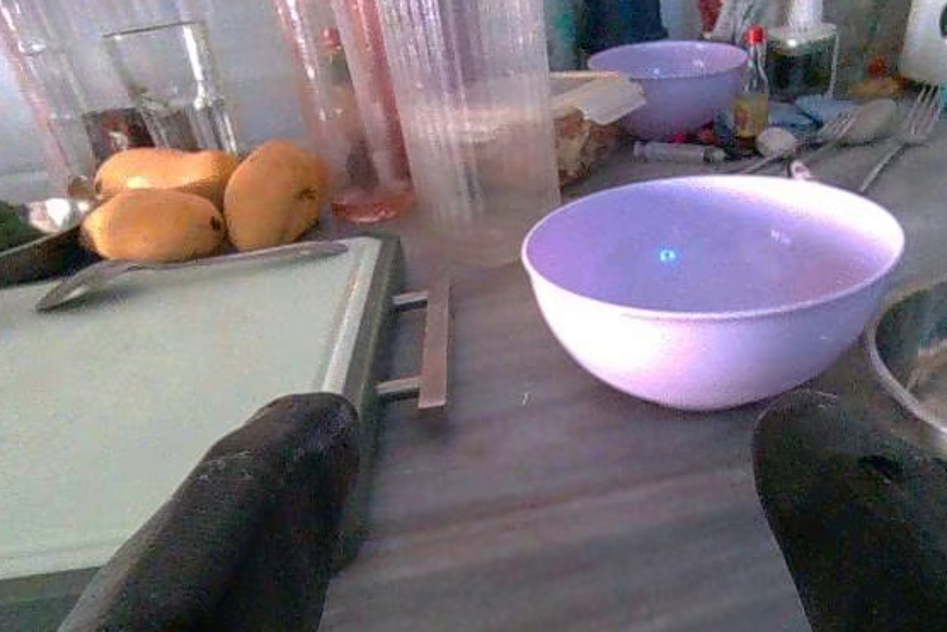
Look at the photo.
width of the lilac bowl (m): 0.116
